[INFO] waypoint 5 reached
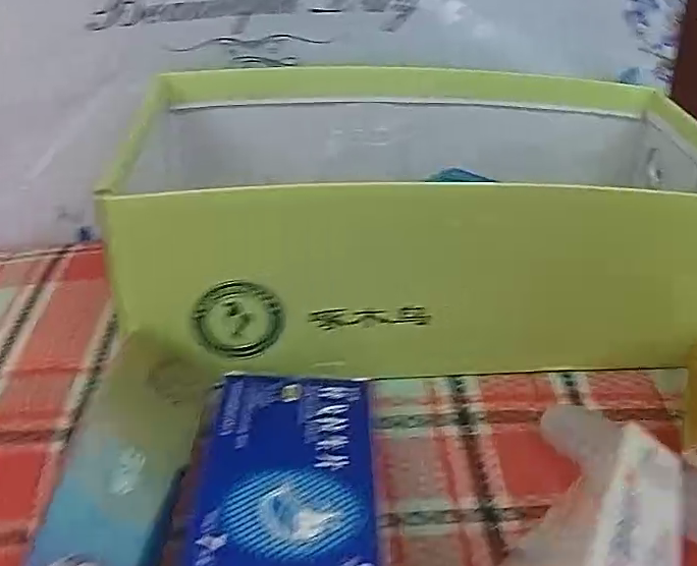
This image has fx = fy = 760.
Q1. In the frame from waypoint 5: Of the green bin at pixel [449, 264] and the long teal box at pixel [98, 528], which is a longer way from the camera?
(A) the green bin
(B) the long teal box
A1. A

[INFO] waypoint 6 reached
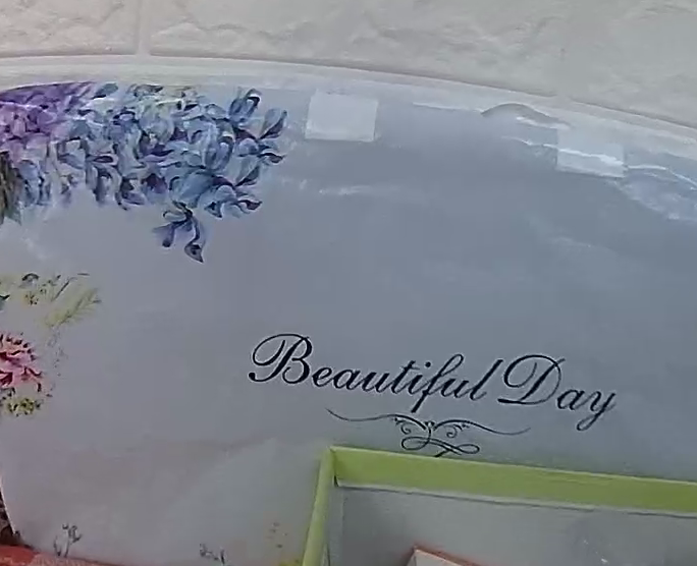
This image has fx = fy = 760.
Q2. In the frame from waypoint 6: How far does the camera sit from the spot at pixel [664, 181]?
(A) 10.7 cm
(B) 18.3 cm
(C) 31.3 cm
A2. C

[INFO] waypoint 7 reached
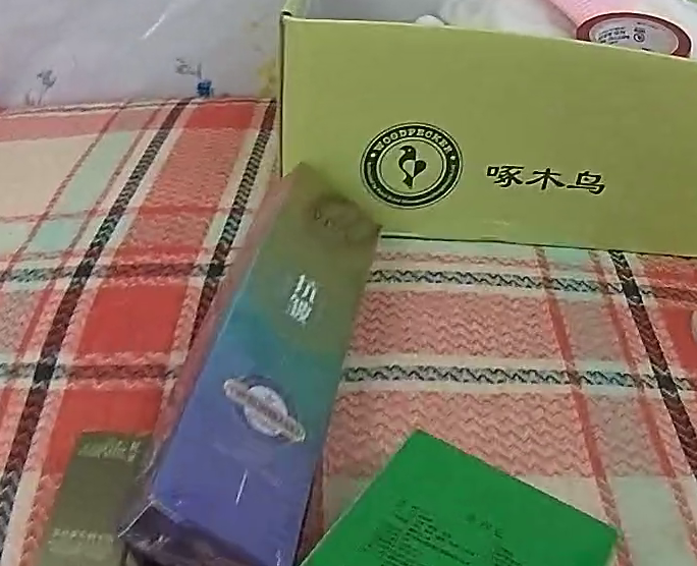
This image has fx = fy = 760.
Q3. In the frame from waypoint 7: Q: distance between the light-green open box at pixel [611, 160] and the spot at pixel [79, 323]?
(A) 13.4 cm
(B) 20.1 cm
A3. B

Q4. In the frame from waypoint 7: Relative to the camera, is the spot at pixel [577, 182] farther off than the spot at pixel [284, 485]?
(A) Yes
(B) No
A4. A

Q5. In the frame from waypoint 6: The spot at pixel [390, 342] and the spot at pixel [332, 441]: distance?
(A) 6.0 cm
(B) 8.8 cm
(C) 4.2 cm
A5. A

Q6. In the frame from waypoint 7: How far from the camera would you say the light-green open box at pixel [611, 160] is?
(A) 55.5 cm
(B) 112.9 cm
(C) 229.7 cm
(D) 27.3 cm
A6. D

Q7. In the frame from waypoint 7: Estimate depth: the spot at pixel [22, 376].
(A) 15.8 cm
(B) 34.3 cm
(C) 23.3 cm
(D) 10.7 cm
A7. C

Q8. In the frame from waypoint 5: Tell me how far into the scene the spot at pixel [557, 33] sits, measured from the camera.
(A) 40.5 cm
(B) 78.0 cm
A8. A

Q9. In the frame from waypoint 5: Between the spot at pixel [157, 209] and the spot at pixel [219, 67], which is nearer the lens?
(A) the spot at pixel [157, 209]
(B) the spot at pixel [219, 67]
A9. A

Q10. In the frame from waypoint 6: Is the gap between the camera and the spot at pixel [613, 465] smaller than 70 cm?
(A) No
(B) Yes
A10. B

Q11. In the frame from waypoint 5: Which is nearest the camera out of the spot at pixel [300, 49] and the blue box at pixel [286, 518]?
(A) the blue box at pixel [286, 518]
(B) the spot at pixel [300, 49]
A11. A

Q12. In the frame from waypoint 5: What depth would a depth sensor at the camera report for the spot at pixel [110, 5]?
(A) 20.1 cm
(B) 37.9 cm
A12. B

